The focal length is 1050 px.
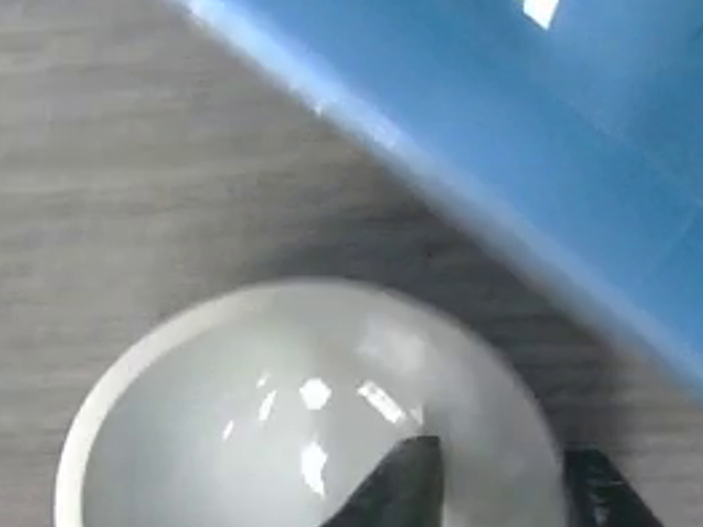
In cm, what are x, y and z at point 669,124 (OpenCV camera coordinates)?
(4.1, -1.8, 13.3)

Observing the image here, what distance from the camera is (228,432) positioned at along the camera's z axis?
0.15 metres

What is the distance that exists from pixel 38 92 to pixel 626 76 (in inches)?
3.20

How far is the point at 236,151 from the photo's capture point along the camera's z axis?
150 mm

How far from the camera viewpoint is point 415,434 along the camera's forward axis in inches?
5.56

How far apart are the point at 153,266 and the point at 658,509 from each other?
81 millimetres

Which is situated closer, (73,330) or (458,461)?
(458,461)

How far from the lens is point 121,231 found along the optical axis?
15.7 cm

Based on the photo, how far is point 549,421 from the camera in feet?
0.48

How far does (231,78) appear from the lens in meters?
0.15

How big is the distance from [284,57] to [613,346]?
0.281 ft

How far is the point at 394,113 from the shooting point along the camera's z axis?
0.07 m

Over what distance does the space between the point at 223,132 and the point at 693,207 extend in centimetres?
6.5

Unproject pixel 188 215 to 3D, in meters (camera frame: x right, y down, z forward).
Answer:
(-0.022, -0.007, 0.154)

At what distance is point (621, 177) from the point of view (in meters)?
0.12

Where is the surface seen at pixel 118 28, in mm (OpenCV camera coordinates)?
(-31, -31, 151)

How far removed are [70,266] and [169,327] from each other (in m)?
0.03

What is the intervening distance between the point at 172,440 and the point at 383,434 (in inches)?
1.12

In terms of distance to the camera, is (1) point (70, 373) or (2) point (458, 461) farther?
(1) point (70, 373)

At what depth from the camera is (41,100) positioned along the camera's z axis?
0.16m
